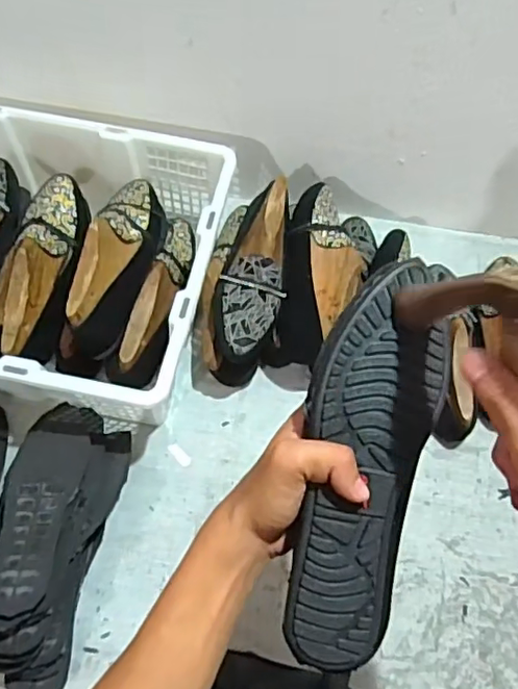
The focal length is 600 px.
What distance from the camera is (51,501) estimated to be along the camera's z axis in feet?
2.063

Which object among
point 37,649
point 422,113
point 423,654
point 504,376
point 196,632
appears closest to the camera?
point 504,376

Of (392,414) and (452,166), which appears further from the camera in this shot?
(452,166)

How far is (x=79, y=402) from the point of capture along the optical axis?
72.4 cm

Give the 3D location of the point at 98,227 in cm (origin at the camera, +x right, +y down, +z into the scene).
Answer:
(-18.2, -13.3, 68.8)

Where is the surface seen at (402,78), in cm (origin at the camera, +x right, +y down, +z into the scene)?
(16.2, -29.9, 68.5)

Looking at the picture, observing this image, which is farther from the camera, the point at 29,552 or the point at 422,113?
the point at 422,113

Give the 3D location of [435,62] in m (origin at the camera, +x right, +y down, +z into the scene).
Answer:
(0.190, -0.304, 0.657)

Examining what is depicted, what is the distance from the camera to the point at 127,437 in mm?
713

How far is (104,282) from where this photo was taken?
2.266 feet

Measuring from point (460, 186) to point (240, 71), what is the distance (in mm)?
333

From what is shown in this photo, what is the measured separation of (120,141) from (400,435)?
55.6cm

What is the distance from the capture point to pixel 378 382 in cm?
36.7

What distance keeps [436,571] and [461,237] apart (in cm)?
47.5

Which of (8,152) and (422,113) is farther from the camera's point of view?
(8,152)

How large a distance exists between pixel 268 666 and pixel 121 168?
605 millimetres

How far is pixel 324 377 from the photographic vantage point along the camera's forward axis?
1.202 ft

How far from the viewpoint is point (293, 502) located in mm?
355

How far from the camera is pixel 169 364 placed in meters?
0.624

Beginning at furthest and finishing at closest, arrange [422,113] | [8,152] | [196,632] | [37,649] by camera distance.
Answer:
[8,152] → [422,113] → [37,649] → [196,632]

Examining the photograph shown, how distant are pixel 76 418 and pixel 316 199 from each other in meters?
0.403

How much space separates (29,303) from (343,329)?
0.458 metres

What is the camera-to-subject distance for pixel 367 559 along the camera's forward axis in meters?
0.356
